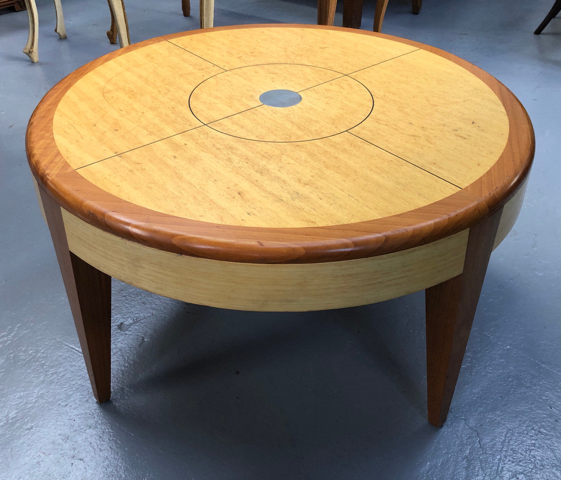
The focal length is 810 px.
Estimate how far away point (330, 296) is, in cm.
119.3
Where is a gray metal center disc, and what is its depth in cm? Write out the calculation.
Location: (280, 98)
Edge pixels: (259, 98), (301, 98)
Apparent span = 301 − 259 = 42 px
Physical span ≈ 8.0 cm
Distance from the camera = focal length × physical span / apparent span = 810 × 8.0 / 42 = 154.3 cm
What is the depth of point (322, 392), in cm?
155.6
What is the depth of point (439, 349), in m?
1.407
